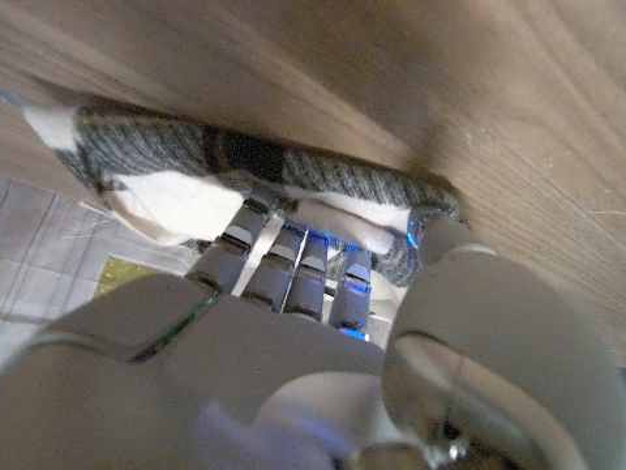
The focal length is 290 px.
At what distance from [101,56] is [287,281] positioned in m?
0.092

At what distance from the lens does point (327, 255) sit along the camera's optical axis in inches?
5.32

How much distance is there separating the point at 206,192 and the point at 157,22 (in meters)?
0.077

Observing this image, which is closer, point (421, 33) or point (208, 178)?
point (421, 33)

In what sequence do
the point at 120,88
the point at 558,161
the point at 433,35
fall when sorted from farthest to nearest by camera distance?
the point at 120,88, the point at 558,161, the point at 433,35

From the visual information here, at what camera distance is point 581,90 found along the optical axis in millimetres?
68

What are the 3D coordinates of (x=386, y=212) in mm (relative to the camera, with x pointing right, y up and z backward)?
(32, 9, -122)

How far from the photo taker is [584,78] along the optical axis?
0.213ft

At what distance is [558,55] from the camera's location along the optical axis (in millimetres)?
62

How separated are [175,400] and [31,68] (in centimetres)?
12.6

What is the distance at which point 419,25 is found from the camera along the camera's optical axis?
0.064 m

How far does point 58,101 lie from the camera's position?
128mm

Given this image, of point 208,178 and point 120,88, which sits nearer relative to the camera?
point 120,88

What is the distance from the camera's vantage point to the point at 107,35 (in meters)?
0.090

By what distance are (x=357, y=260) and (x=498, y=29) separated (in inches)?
3.56

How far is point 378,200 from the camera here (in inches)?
4.62

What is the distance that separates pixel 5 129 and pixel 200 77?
145mm

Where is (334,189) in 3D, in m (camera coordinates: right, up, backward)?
(0.009, 0.017, -0.121)

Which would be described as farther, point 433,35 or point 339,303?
point 339,303

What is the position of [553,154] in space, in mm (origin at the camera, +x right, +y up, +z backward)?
(76, 23, -88)

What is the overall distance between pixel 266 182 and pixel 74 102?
3.24 inches

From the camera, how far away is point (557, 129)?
7.9 centimetres

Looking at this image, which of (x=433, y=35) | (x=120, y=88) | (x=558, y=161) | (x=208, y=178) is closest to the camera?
(x=433, y=35)
